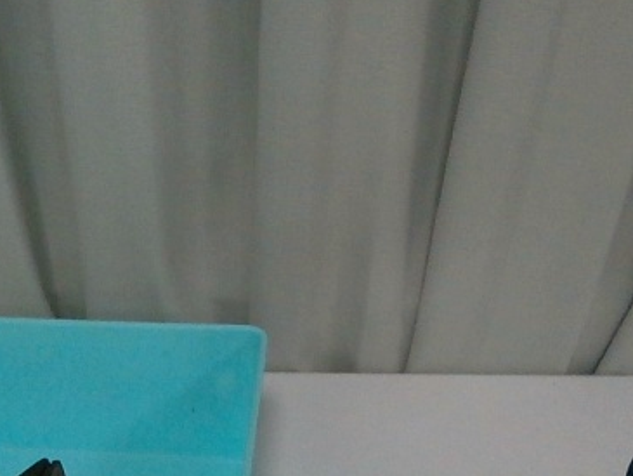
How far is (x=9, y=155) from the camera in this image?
1.439 ft

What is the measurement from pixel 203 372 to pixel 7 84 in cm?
21.8

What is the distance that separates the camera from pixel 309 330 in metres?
0.53

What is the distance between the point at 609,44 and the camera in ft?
1.43

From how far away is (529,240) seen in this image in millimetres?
497

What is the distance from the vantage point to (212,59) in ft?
1.43

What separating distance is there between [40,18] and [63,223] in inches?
5.29

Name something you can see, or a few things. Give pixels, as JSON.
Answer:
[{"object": "teal box", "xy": [65, 414]}]

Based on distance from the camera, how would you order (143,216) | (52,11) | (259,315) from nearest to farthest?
(52,11), (143,216), (259,315)

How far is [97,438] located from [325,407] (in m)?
0.17

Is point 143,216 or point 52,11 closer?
point 52,11

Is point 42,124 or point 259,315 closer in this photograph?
point 42,124

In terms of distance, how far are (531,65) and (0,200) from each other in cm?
34.4

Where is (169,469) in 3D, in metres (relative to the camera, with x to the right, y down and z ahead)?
(-0.097, 0.152, 0.438)

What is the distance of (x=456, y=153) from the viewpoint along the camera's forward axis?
462 mm

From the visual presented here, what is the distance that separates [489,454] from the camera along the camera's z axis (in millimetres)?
476

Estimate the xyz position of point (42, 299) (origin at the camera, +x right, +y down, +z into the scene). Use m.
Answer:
(-0.200, 0.044, 0.491)

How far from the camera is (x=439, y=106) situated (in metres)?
0.46
